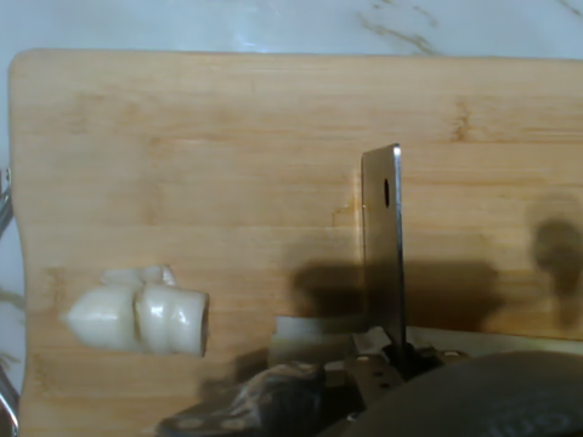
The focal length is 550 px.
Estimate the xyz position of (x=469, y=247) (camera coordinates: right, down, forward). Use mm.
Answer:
(84, 13, 259)

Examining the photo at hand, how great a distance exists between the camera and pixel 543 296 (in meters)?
0.26

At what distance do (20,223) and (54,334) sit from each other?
53mm

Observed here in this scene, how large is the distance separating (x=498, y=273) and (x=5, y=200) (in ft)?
0.77

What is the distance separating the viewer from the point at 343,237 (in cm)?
25.6

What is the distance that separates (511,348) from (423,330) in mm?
42

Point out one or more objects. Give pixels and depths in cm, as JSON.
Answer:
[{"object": "cutting board", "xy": [259, 134], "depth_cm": 25.1}]

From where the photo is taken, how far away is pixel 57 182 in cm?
24.9

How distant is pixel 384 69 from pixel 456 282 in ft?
0.34

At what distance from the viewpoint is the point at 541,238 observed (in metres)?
0.26

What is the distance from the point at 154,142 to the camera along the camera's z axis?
0.25 meters

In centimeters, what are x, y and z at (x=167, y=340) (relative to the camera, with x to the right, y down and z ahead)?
(-5.5, 5.4, 24.3)

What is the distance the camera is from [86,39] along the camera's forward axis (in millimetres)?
264

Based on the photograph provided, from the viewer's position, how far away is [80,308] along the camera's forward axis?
235 millimetres

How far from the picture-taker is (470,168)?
25.6 centimetres
